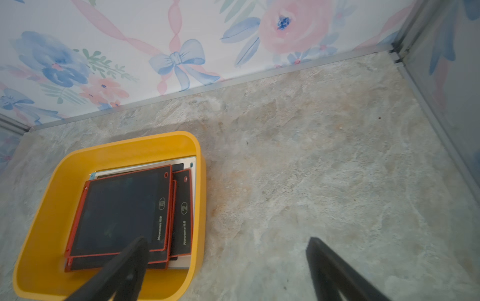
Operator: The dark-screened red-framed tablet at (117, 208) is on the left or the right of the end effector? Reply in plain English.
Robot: Relative to the gripper, the dark-screened red-framed tablet at (117, 208) is on the left.
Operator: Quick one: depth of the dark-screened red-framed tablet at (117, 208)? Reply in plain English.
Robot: The dark-screened red-framed tablet at (117, 208) is at a depth of 34.4cm.
